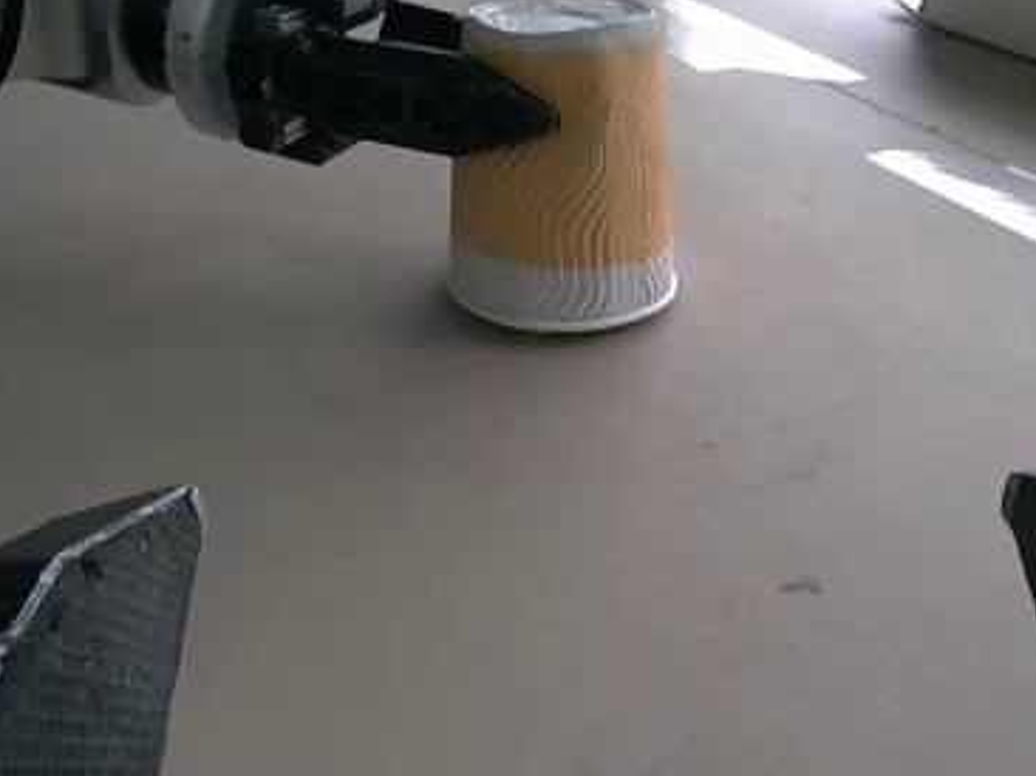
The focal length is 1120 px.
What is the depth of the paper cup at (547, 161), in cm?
33.2
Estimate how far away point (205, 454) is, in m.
0.29
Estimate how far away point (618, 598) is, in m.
0.25
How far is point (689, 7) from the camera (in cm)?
57.8
